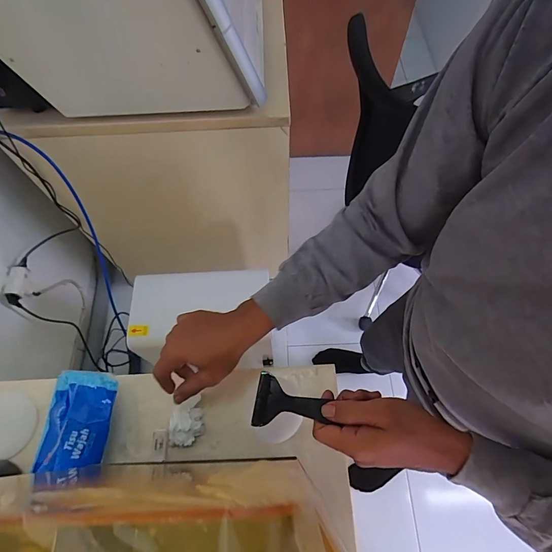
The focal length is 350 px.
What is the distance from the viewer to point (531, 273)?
10.58 inches

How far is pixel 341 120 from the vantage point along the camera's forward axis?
1.46 m

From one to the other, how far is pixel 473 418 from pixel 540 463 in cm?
7.0

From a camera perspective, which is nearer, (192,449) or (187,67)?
(192,449)

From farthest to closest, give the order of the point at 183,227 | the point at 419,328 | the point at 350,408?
the point at 183,227, the point at 419,328, the point at 350,408

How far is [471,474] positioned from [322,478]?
213 millimetres

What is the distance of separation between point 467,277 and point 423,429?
0.510 feet

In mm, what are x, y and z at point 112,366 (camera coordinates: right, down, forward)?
(-590, 325, 1276)

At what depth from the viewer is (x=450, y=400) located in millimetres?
413

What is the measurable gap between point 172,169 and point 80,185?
9.80 inches

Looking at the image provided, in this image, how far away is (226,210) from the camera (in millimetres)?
1164

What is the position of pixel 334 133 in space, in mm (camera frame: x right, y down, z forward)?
(249, -605, 1505)

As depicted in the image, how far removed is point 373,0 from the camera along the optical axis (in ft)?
3.87

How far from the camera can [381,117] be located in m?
1.08

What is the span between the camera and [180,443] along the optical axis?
1.626 feet

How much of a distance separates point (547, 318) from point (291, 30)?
1.30 metres

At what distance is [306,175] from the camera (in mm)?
1711

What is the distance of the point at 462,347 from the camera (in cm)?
35.4

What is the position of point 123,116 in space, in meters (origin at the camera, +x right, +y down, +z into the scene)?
(-0.329, -0.344, 0.763)

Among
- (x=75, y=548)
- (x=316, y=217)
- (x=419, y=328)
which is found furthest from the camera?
(x=316, y=217)

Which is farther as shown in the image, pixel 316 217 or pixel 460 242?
pixel 316 217

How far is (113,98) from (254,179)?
1.493 feet
